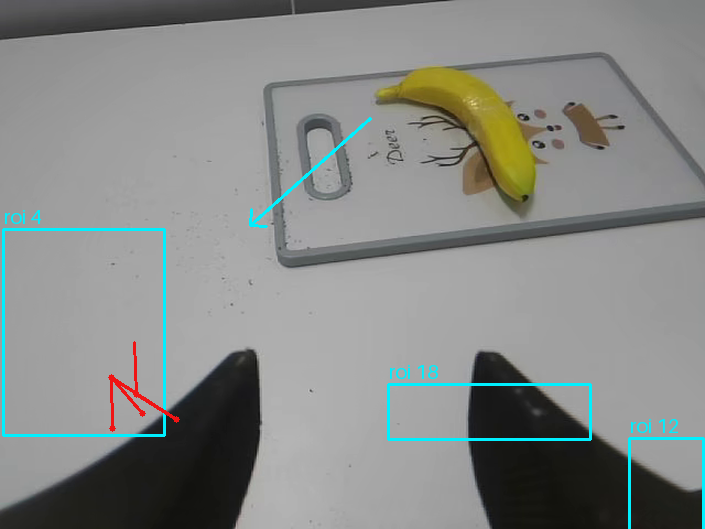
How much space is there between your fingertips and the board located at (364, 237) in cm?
30.3 centimeters
